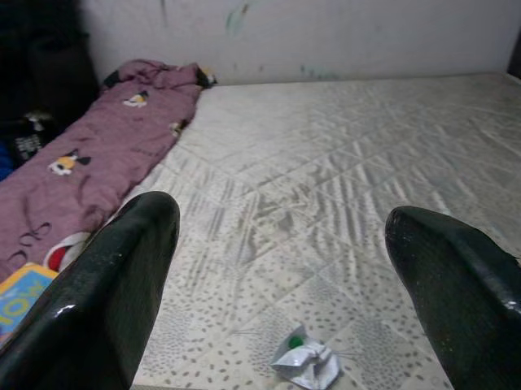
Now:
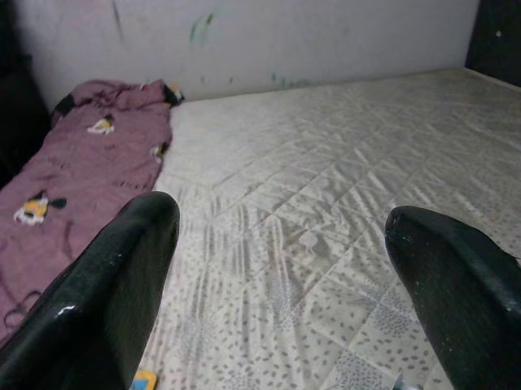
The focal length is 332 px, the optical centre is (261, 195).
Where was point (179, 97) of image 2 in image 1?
[211, 81]
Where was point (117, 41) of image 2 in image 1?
[161, 26]
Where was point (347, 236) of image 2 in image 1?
[313, 216]
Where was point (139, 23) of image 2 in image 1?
[182, 10]
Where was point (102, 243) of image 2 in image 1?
on the gripper
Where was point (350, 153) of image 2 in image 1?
[348, 145]
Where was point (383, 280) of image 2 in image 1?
[328, 256]
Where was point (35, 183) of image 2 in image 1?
[71, 143]
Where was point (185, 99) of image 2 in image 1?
[217, 83]
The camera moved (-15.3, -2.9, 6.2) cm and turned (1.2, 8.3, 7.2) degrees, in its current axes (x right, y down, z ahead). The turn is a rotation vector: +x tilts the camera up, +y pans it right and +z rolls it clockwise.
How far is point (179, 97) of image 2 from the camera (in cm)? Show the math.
Match in image 1: (211, 81)
Lens distortion: small
With the camera's turn undone = (211, 81) rotated by (-1.2, -8.3, -7.2) degrees = (147, 95)
Parallax in x = 147 - 179 = -32 px
Pixels from centre = 147 - 261 = -114 px
Depth = (focal length × move right - pixels from centre × move ahead) / parallax = (332 × (-15.3) - (-114) × 6.2) / (-32) = (-5079.6 - (-706.8)) / (-32) = -4372.8 / (-32) = 136.7 cm
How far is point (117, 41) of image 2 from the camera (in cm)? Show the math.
Match in image 1: (161, 26)
Lens distortion: small
With the camera's turn undone = (161, 26) rotated by (-1.2, -8.3, -7.2) degrees = (86, 42)
Parallax in x = 86 - 117 = -31 px
Pixels from centre = 86 - 261 = -175 px
Depth = (focal length × move right - pixels from centre × move ahead) / parallax = (332 × (-15.3) - (-175) × 6.2) / (-31) = (-5079.6 - (-1085)) / (-31) = -3994.6 / (-31) = 128.9 cm
